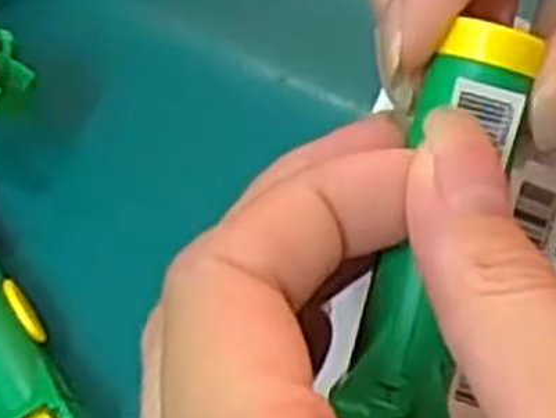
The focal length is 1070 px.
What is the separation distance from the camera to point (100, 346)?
265 millimetres

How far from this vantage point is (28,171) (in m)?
0.277

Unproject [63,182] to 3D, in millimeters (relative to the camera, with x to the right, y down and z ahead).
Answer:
(-54, -7, 281)

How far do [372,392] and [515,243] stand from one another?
41 millimetres

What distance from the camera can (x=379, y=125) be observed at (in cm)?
17.9

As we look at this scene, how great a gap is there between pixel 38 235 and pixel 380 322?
119 mm

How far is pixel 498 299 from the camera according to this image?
0.146 m

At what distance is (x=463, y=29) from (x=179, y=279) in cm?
6.4

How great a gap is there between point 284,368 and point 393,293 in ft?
0.173

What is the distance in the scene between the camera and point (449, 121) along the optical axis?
0.167m

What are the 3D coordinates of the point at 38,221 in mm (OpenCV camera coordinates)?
(-59, 3, 274)

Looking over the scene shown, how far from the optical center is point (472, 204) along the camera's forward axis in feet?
0.518

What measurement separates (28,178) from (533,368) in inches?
6.76

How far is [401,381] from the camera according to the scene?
17.8 centimetres

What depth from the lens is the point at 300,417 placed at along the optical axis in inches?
5.11

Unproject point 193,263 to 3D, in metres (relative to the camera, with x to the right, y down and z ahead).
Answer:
(-0.012, 0.008, 0.150)

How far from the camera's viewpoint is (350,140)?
0.577ft
